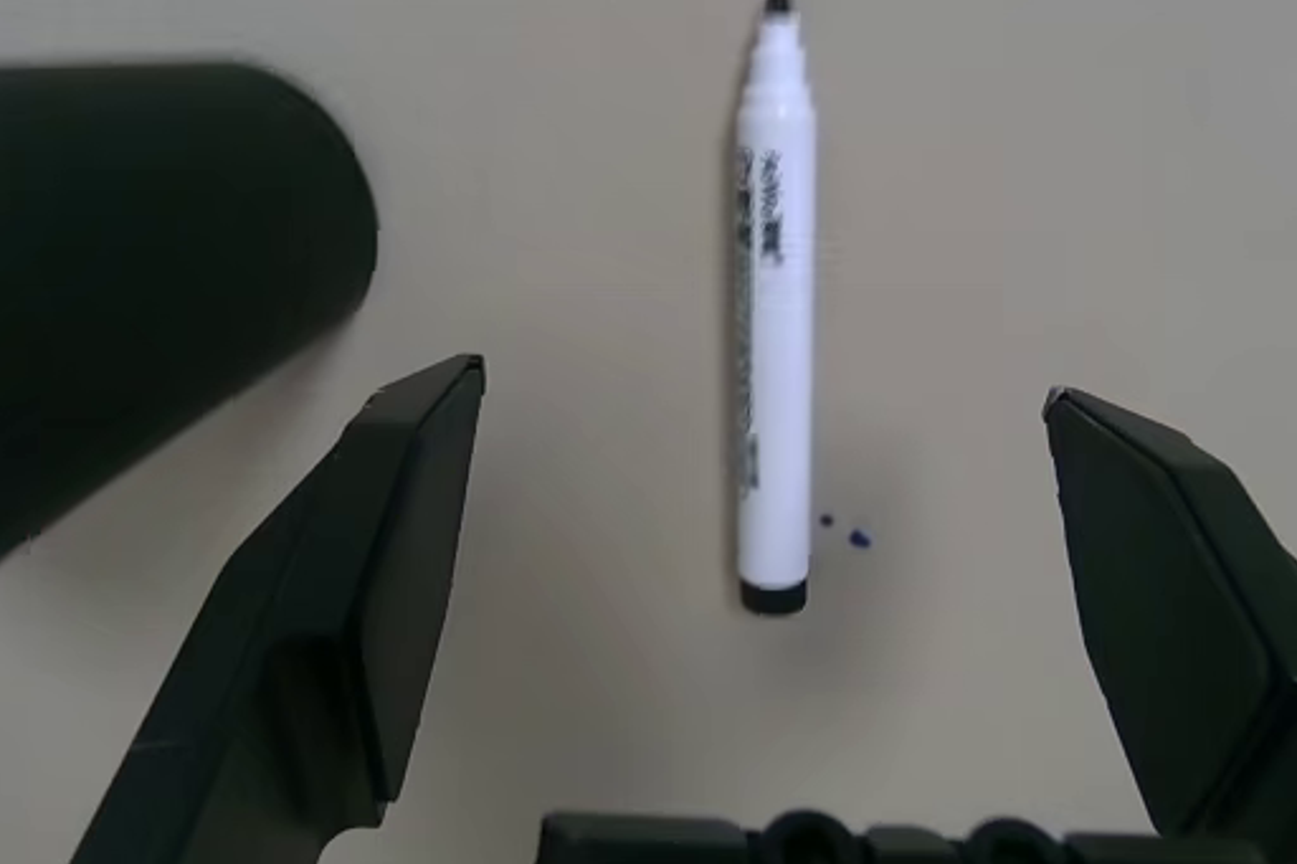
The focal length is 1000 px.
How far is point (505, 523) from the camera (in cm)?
22.2
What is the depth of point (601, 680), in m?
0.229
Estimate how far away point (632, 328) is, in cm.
19.8
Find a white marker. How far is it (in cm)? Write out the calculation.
Position in the image: (776, 110)
Endpoints: (735, 298), (811, 298)
Apparent size = 811 − 735 = 76 px
True size ≈ 1.4 cm
Distance = focal length × true size ÷ apparent size = 1000 × 1.4 ÷ 76 = 18.4 cm
